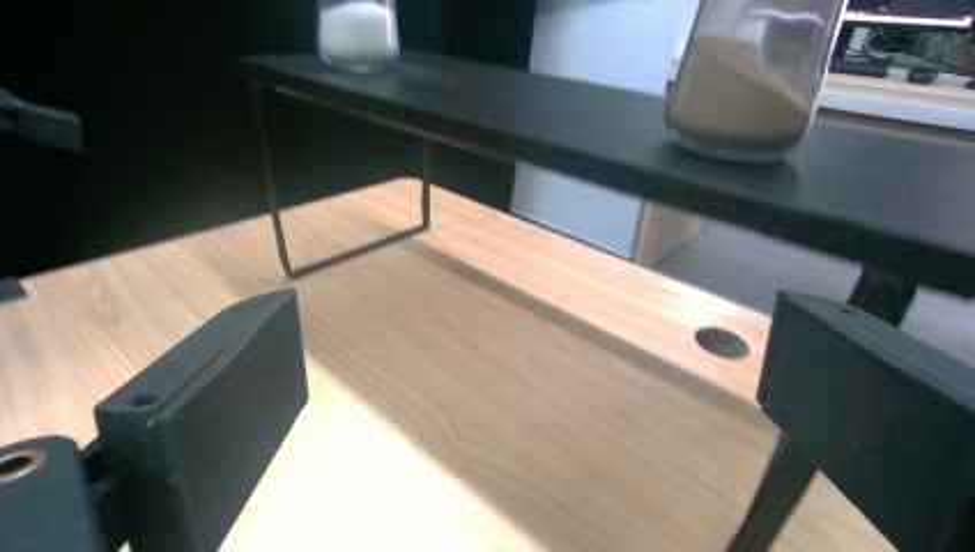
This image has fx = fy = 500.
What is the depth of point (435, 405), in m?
0.423
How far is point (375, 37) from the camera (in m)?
0.471
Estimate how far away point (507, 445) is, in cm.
38.8
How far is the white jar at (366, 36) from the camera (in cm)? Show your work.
True size ≈ 7.3 cm
Edge pixels: (318, 36), (396, 36)
Size in pixels = 396 - 318 = 78 px
Depth = focal length × true size / size in pixels = 500 × 7.3 / 78 = 46.8 cm
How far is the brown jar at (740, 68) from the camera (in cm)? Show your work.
True size ≈ 6.8 cm
Edge pixels: (684, 53), (820, 90)
Size in pixels = √((820 - 684)² + (90 - 53)²) = 141 px
Depth = focal length × true size / size in pixels = 500 × 6.8 / 141 = 24.1 cm
